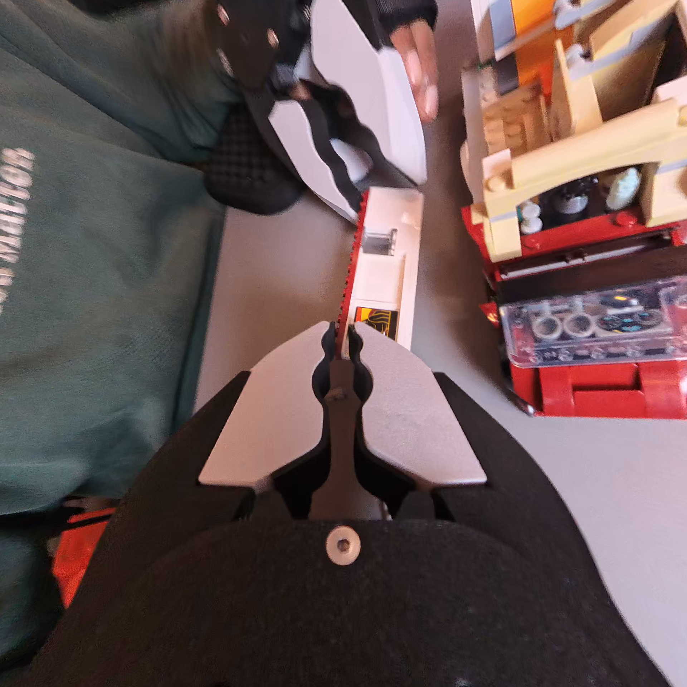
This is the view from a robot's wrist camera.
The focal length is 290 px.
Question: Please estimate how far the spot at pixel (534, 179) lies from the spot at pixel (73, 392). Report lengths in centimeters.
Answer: 30.5 centimeters.

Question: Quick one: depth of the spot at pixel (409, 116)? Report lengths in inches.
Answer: 5.5 inches.

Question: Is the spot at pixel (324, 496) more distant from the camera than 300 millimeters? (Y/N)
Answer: N.

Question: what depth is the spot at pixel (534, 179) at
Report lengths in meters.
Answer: 0.080 meters.

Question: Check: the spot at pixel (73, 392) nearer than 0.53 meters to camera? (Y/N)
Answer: Y.

